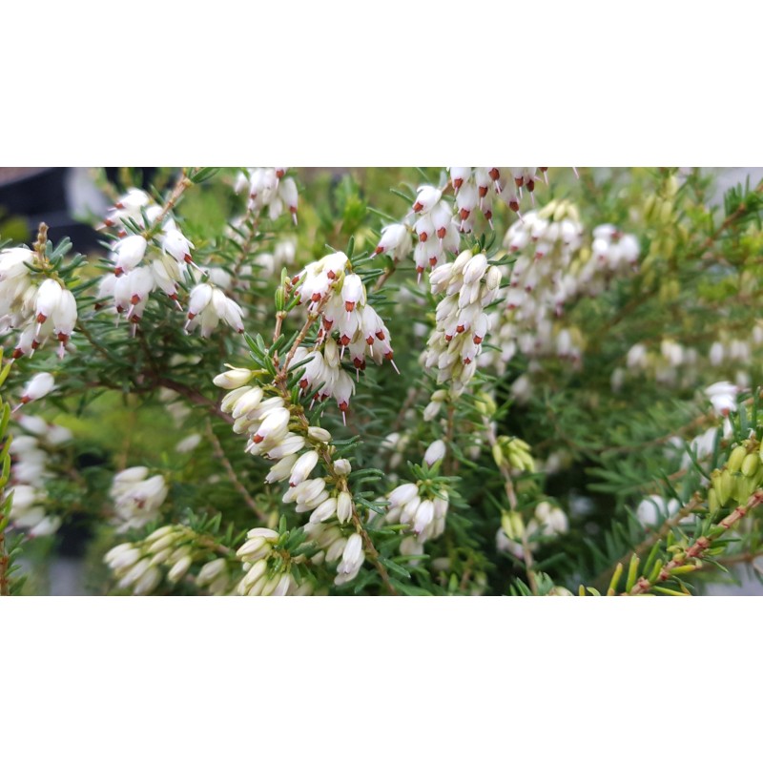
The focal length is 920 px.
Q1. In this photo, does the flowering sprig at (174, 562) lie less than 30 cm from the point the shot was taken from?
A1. yep

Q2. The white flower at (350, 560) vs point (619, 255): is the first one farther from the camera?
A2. nope

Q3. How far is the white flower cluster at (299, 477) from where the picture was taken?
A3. 12.1 cm

